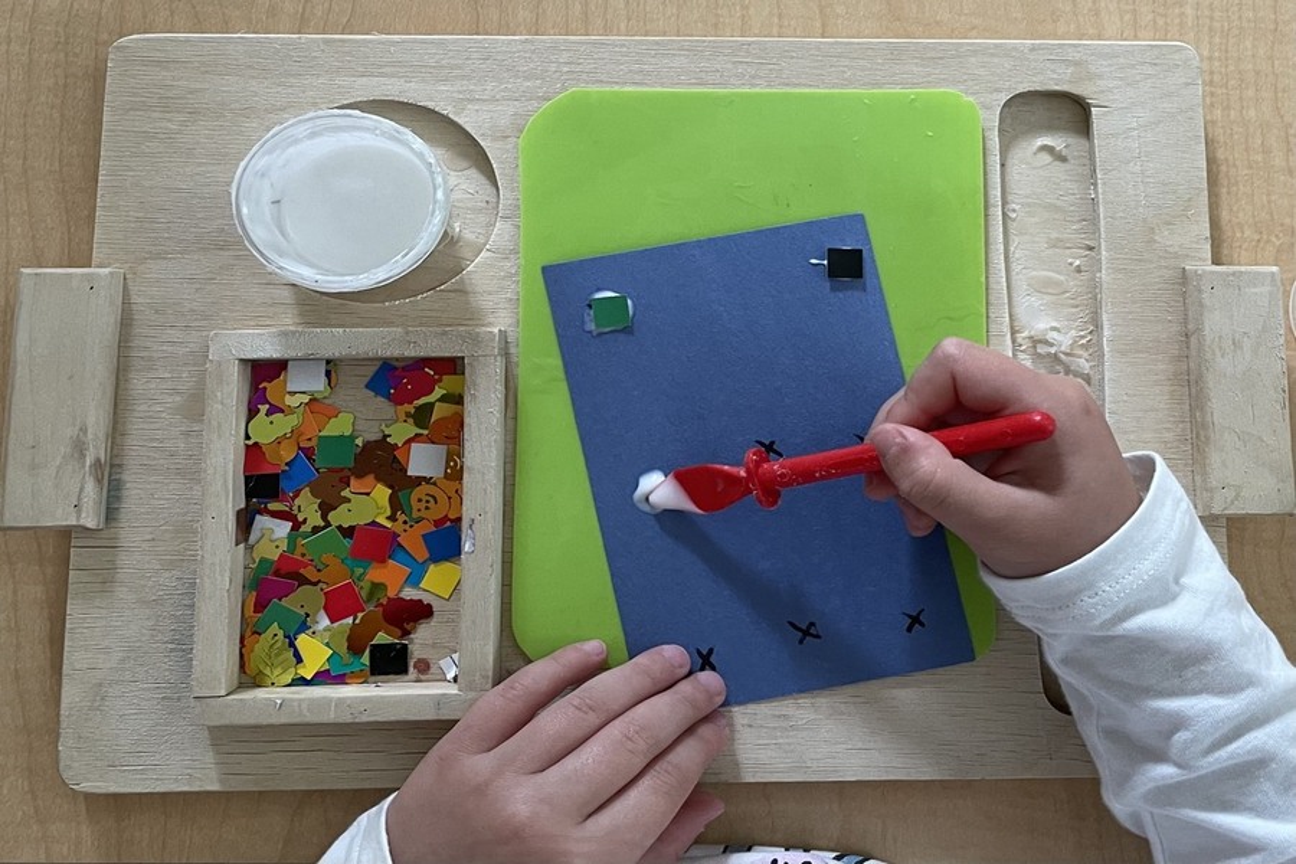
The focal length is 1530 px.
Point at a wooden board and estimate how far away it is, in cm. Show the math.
Pixel: (493, 98)
Edges: (121, 418), (1201, 262)
Span in the image = √((1201 - 121)² + (418 - 262)²) = 1091 px
Real span ≈ 37.5 cm
Distance from the camera = focal length × real span / span in the image = 1530 × 37.5 / 1091 = 52.6 cm
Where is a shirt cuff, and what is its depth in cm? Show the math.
Pixel: (1110, 559)
Edges: (1024, 622), (1185, 498)
Span in the image = √((1185 - 1024)² + (622 - 498)²) = 203 px
Real span ≈ 6.3 cm
Distance from the camera = focal length × real span / span in the image = 1530 × 6.3 / 203 = 47.5 cm
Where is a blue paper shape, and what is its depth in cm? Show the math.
Pixel: (716, 405)
Edges: (673, 245), (833, 686)
Span in the image = √((833 - 673)² + (686 - 245)²) = 469 px
Real span ≈ 15.9 cm
Distance from the camera = focal length × real span / span in the image = 1530 × 15.9 / 469 = 51.9 cm
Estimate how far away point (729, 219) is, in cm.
52.6
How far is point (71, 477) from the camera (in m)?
0.508
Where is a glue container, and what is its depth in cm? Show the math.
Pixel: (340, 202)
Edges: (231, 196), (447, 202)
Span in the image = √((447 - 231)² + (202 - 196)²) = 216 px
Real span ≈ 7.3 cm
Distance from the camera = focal length × real span / span in the image = 1530 × 7.3 / 216 = 51.7 cm
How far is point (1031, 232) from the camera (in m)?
0.532
